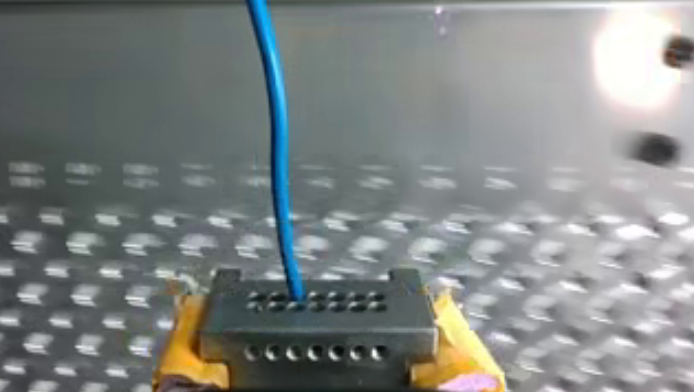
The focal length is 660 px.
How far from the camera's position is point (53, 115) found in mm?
217

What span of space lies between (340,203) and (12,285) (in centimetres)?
12.3

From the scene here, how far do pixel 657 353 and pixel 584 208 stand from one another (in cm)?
5.9

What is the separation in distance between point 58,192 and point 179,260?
0.05 metres

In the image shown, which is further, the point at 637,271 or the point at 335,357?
the point at 637,271

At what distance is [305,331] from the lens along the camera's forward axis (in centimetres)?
11.2

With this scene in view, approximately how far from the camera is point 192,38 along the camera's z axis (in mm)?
210

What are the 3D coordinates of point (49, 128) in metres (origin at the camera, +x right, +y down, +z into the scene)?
(-0.100, -0.023, 0.219)

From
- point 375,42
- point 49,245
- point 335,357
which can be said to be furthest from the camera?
point 49,245

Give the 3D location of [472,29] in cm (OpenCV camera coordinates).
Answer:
(3.8, -5.0, 20.7)

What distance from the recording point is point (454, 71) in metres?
0.21

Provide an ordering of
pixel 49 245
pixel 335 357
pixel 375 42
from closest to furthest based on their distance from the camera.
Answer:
pixel 335 357 → pixel 375 42 → pixel 49 245

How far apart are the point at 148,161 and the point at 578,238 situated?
0.14 m

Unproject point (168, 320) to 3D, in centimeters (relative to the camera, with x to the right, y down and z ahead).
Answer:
(-6.5, 4.5, 23.5)

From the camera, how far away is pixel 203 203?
223 mm

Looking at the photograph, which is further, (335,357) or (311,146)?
(311,146)

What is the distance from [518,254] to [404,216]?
0.132ft

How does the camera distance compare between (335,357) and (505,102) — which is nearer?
(335,357)

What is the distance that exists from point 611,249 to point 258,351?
0.494ft

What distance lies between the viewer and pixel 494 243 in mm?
224

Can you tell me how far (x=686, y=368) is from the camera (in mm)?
234

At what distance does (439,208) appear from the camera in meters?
0.22

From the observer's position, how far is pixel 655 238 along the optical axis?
22.2cm
